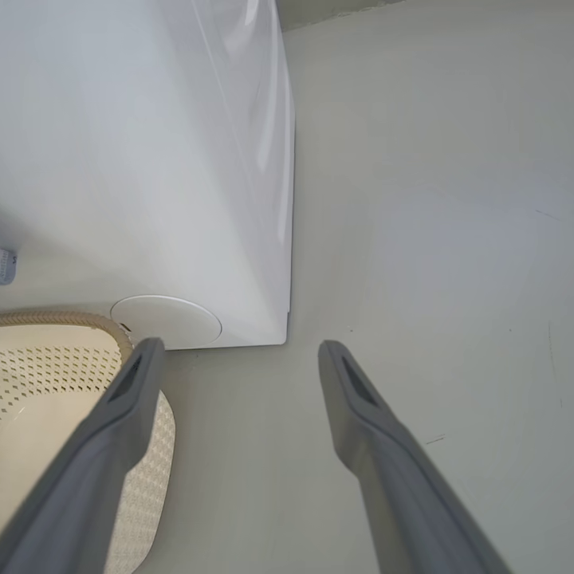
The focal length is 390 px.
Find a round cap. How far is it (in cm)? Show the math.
Pixel: (165, 320)
Endpoints: (111, 308), (220, 335)
Apparent span = √((220 - 111)² + (335 - 308)²) = 112 px
Physical span ≈ 11.0 cm
Distance = focal length × physical span / apparent span = 390 × 11.0 / 112 = 38.3 cm
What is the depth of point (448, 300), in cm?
39.5
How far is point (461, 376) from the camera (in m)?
0.353
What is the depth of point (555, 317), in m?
0.355
